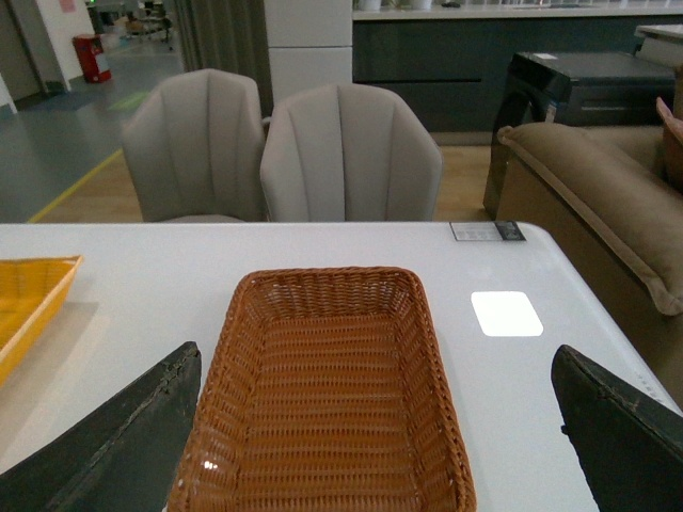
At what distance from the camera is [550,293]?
66.9 centimetres

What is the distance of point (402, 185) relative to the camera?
1144 millimetres

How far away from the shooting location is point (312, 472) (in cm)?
40.5

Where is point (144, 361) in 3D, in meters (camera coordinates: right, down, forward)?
(-0.255, 0.130, 0.548)

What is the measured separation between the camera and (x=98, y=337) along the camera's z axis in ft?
1.930

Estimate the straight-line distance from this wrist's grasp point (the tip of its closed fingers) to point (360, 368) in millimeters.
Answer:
425

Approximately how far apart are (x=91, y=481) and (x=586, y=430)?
0.091 meters

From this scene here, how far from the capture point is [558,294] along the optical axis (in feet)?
2.189

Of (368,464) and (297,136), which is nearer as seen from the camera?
(368,464)

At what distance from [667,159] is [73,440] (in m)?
1.494

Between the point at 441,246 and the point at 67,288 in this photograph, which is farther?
the point at 441,246

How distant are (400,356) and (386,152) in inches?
29.48

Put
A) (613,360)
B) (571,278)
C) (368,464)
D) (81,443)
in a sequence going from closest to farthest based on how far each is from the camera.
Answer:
(81,443) → (368,464) → (613,360) → (571,278)

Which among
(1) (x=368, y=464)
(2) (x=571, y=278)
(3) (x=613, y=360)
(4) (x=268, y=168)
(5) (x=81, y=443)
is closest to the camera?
(5) (x=81, y=443)

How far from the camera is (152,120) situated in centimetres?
132.3

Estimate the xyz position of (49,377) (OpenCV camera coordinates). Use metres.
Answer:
(-0.369, 0.147, 0.531)

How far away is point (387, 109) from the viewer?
111.7 cm

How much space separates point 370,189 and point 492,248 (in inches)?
19.21

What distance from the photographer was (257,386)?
0.486 meters

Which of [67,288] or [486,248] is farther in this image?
[486,248]

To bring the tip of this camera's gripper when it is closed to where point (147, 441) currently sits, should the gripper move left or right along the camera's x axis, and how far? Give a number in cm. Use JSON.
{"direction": "left", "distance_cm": 4.3}

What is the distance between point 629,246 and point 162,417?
1089 mm

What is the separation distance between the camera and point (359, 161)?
116.3cm

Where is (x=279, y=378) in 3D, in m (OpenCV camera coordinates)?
(-0.073, 0.137, 0.498)

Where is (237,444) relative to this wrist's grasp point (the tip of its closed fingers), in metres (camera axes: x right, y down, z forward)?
(-0.112, 0.160, 0.322)

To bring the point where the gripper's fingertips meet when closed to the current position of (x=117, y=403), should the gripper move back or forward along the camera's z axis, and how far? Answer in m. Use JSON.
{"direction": "back", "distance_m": 0.025}

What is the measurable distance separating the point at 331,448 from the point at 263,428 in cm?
7.5
